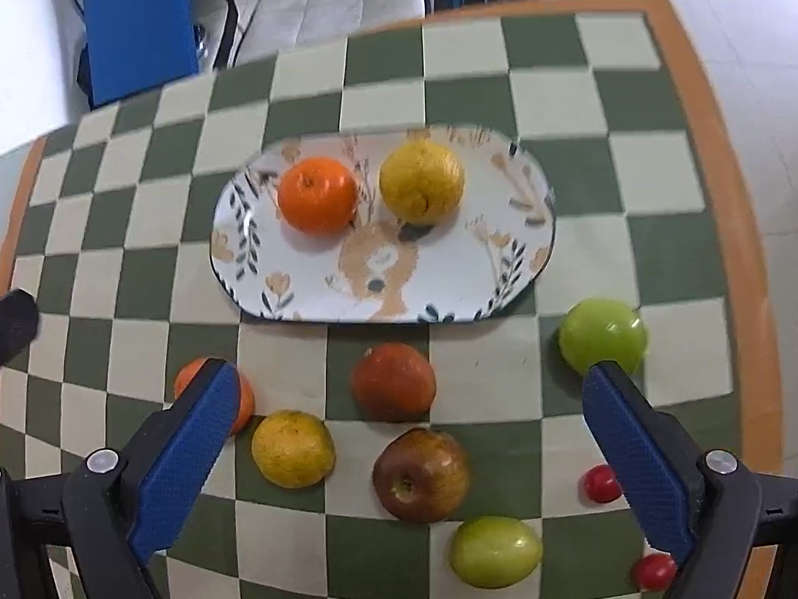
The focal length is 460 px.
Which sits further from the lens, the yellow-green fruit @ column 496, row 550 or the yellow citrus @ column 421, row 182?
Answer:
I think the yellow citrus.
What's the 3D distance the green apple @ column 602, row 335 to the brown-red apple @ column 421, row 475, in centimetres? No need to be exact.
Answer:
Approximately 14 cm.
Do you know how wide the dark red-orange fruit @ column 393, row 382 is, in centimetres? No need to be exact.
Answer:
It measures about 6 cm.
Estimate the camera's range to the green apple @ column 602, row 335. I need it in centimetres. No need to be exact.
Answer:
27 cm from the camera.
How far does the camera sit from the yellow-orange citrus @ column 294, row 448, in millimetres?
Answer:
Looks like 270 mm.
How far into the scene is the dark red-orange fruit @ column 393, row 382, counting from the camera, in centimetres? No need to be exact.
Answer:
About 27 cm from the camera.
